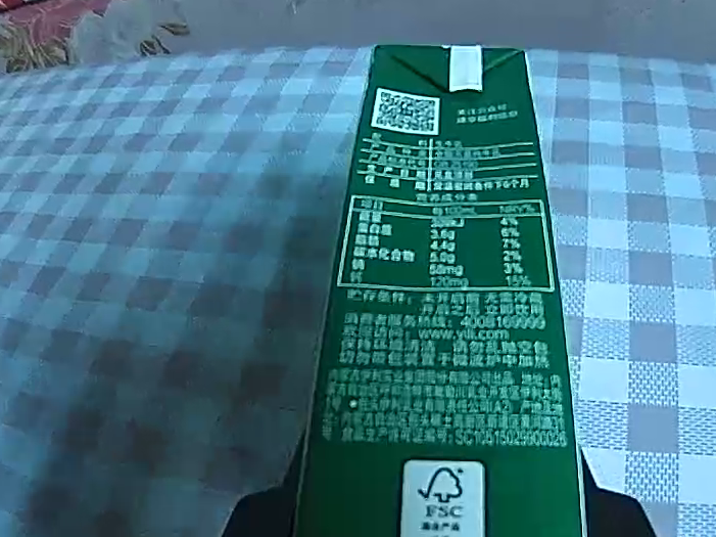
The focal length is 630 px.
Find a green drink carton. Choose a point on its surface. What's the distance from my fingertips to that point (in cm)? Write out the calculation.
Where the fingertips would meet: pixel (439, 455), depth ≈ 12.9 cm
Green drink carton: pixel (443, 336), depth ≈ 9.2 cm
Ahead = object depth − fingertip depth = 9.2 − 12.9 = -3.7 cm
Right of the fingertips ≈ 0.0 cm
Down from the fingertips ≈ -2.9 cm
Straight-line distance = √(ahead² + right² + down²) = √((-3.7)² + 0.0² + (-2.9)²) = 4.7 cm
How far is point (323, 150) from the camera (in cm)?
25.7
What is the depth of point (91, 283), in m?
0.222
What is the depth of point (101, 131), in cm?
29.3
